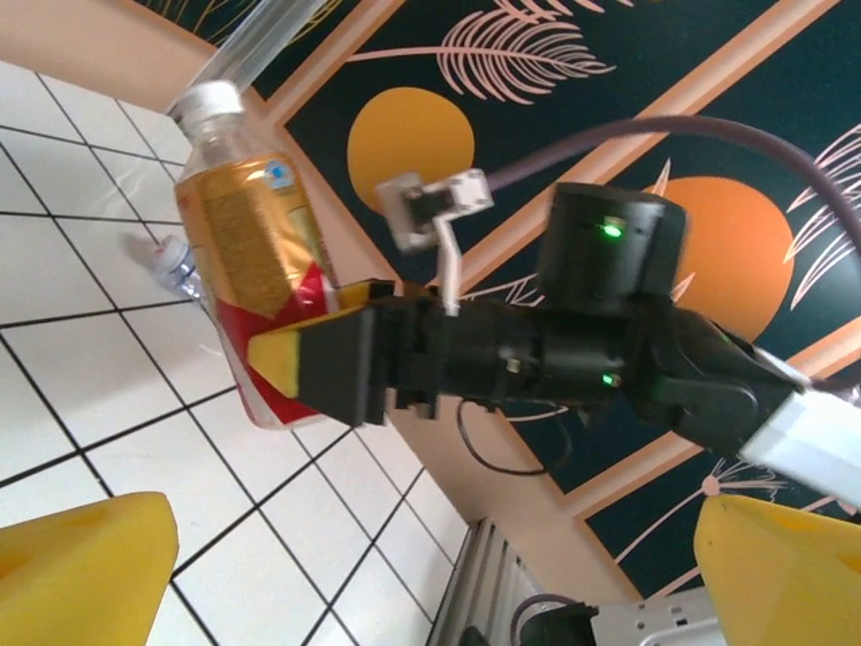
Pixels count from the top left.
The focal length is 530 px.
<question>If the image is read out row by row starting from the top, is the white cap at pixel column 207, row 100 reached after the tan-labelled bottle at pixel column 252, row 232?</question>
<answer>no</answer>
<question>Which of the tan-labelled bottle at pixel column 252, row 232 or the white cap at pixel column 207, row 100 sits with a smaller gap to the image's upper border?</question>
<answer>the white cap</answer>
